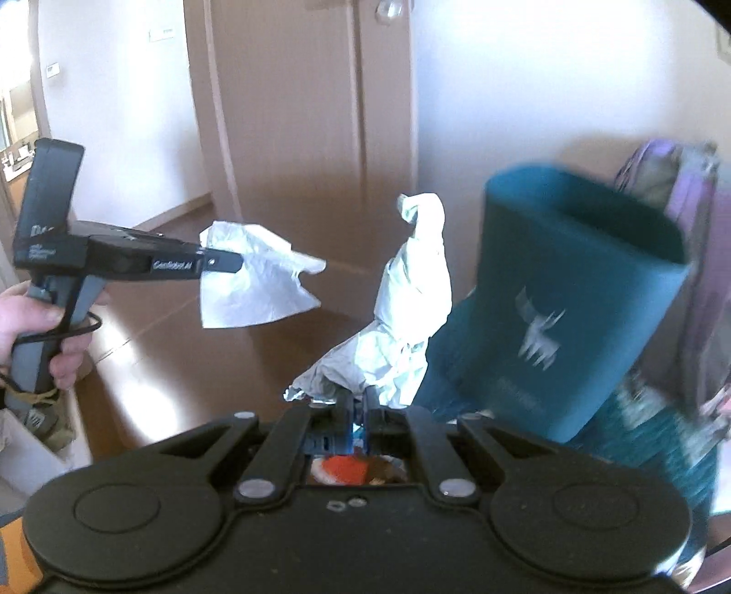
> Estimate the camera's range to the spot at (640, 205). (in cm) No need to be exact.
30 cm
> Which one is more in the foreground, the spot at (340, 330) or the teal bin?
the teal bin
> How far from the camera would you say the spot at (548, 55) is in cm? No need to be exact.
45 cm
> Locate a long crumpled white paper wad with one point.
(407, 320)
